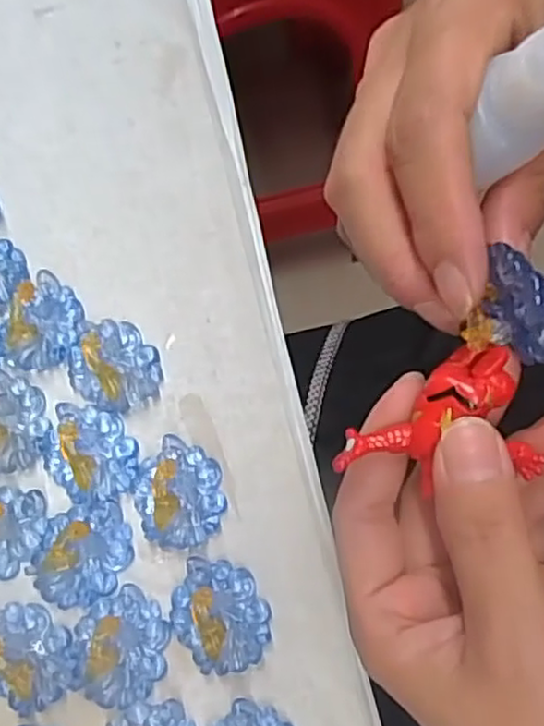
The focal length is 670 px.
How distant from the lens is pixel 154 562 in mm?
216

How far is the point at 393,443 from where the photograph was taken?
0.173m

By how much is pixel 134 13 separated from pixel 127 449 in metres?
0.188

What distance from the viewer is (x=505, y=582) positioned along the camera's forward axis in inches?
5.79

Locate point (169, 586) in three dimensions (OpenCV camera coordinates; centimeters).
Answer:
(-3.4, 7.5, 21.2)

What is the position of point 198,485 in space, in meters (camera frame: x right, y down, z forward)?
(-0.026, 0.043, 0.225)

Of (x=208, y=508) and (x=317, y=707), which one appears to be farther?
(x=208, y=508)

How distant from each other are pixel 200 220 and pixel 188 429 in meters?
0.084

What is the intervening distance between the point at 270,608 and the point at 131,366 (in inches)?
3.91

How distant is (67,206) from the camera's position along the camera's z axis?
27.5cm

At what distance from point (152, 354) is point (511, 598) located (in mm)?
151

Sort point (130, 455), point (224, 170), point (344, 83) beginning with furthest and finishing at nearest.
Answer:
point (344, 83)
point (224, 170)
point (130, 455)

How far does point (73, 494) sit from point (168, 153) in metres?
0.142

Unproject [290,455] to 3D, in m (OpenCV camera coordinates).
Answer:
(0.006, 0.034, 0.233)

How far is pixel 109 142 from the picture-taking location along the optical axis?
11.30 inches

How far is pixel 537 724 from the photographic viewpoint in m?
0.139

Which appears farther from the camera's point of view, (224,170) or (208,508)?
(224,170)

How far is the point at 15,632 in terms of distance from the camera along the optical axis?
0.662 feet

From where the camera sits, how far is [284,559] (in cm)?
21.8

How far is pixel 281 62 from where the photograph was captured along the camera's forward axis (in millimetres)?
1181

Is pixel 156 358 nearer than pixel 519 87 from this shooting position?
No

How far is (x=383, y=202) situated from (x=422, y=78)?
2.6 centimetres

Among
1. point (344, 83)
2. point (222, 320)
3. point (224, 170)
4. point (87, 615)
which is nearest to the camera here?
point (87, 615)
